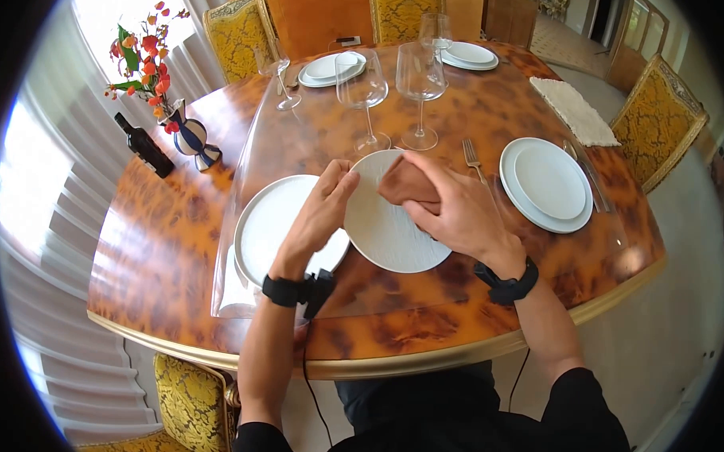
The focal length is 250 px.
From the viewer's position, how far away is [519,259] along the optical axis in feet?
0.786

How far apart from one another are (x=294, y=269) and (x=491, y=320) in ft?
0.969

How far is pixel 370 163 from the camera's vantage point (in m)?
0.338

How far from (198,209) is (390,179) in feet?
1.641

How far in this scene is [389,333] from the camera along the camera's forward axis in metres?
0.337

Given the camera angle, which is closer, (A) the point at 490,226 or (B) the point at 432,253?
(A) the point at 490,226

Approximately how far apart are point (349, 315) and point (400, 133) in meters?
0.389

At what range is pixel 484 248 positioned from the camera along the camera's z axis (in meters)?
0.242

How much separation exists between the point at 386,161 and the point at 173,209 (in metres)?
0.607

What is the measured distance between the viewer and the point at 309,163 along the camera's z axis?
506 millimetres

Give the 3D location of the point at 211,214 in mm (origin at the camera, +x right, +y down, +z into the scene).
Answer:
(-358, -25, 502)

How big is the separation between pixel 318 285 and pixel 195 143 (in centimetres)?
52.9

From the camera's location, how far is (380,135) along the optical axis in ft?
1.680

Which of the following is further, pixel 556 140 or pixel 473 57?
pixel 473 57

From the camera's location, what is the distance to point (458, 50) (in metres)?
0.609

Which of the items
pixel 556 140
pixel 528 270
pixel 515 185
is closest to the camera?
pixel 528 270

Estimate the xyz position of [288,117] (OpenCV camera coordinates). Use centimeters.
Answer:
(-21.2, -30.8, 62.8)

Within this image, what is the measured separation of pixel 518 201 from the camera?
1.218ft

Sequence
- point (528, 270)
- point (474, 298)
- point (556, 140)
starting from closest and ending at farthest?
point (528, 270) → point (474, 298) → point (556, 140)

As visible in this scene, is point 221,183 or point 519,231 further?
point 221,183

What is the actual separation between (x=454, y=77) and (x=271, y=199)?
0.601 meters

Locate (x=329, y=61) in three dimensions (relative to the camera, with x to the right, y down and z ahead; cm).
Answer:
(-10.4, -50.2, 62.0)

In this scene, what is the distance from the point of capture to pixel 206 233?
48.0 cm
